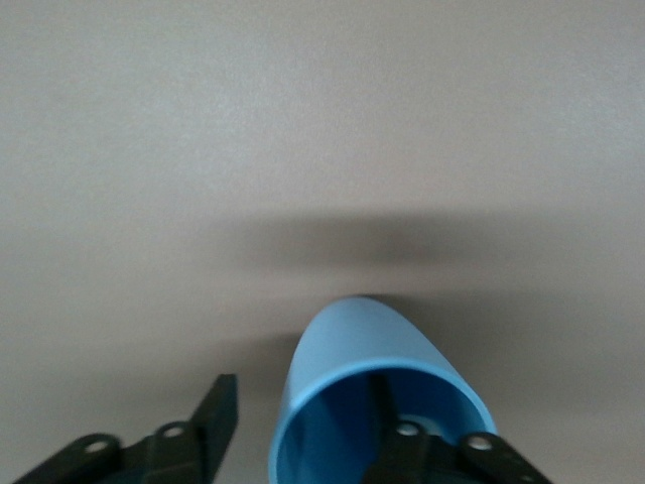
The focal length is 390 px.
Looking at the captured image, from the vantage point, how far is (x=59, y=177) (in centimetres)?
20.7

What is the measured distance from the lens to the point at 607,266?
234mm

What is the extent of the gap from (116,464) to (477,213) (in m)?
0.202

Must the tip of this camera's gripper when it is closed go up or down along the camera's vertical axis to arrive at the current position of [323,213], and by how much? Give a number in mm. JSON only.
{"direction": "up", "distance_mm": 81}

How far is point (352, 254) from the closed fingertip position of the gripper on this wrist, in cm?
8.7

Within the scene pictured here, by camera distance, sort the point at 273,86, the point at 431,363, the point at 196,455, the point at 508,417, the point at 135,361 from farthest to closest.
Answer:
the point at 508,417
the point at 135,361
the point at 273,86
the point at 431,363
the point at 196,455

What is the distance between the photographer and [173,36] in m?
0.193

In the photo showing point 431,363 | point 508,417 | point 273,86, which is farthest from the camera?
point 508,417

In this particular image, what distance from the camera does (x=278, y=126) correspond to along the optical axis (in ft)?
0.675

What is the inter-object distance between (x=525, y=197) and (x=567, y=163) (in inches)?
1.16

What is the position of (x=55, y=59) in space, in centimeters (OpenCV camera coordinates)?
(-13.5, -9.3, 19.4)

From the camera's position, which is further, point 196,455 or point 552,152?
point 552,152

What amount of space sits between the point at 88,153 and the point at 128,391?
14.2 cm

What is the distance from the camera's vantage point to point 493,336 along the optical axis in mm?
241

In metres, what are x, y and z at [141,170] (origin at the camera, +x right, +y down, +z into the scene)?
(-0.099, -0.040, 0.208)

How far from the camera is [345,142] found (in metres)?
0.210

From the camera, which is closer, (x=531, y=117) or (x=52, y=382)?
(x=531, y=117)

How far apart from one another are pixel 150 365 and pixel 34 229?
100 millimetres

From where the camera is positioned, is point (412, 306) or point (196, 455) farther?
point (412, 306)

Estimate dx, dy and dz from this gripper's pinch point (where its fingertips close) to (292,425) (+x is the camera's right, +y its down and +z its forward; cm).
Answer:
(-0.4, 1.6, 0.7)

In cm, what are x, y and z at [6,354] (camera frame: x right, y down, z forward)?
(-18.8, 6.4, 22.9)

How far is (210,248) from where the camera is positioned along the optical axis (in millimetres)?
219

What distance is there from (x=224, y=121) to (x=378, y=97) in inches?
3.24

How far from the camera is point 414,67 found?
0.669 ft

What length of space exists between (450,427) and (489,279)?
9.9 centimetres

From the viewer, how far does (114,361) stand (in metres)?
0.233

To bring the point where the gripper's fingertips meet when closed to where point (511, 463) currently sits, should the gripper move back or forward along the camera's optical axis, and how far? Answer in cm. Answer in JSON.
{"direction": "back", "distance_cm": 6.7}
